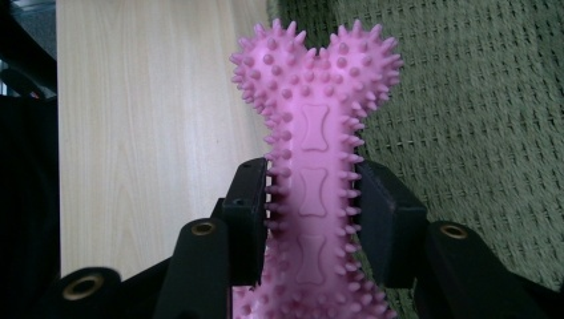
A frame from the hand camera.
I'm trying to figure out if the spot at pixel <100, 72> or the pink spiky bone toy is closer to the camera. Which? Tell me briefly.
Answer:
The pink spiky bone toy is closer to the camera.
